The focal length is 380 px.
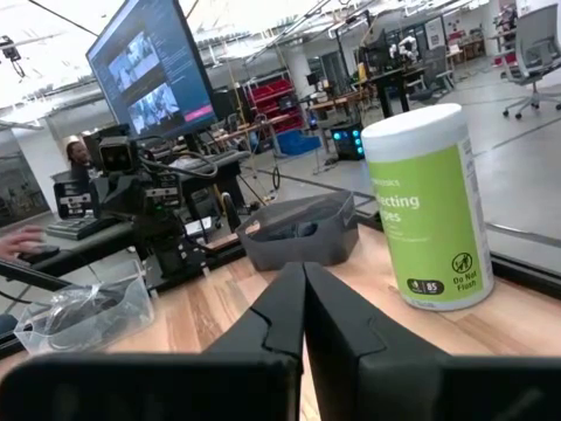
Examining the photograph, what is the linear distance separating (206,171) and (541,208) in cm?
215.9

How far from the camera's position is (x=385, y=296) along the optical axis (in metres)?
0.50

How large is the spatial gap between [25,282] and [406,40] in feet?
16.84

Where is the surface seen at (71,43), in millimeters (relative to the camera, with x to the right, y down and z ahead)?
(-2594, -2071, 4600)

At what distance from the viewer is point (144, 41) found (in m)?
1.14

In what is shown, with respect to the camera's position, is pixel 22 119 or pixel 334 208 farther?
pixel 22 119

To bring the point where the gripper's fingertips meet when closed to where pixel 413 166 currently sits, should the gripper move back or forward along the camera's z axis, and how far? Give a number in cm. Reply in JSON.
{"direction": "forward", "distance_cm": 27.7}

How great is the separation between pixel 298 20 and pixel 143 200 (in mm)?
5638

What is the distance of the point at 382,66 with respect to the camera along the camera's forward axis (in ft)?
15.16

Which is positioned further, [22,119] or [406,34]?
[406,34]

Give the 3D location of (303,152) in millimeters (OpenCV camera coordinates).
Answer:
(353, -908, 5989)

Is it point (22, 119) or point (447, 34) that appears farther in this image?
point (447, 34)

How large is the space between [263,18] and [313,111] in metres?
1.49

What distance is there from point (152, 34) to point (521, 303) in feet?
3.65

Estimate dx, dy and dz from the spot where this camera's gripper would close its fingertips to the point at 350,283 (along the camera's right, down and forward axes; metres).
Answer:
(0.094, 0.088, 0.449)

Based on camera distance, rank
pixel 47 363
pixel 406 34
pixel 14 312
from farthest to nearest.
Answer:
1. pixel 406 34
2. pixel 14 312
3. pixel 47 363

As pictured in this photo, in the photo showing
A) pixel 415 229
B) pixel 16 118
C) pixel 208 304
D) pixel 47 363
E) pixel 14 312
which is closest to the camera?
pixel 47 363

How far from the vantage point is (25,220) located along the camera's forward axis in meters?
4.91

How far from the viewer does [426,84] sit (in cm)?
527.7

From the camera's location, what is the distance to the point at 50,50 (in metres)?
4.51

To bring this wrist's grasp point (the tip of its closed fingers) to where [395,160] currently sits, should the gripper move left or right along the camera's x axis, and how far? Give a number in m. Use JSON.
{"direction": "right", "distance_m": 0.111}

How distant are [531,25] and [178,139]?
15.095 feet

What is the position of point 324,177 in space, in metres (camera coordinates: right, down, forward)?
(0.534, -0.409, 4.694)

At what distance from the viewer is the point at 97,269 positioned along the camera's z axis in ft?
3.38

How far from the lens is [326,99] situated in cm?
553.9

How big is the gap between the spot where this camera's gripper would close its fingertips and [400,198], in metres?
0.32

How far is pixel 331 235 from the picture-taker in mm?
627
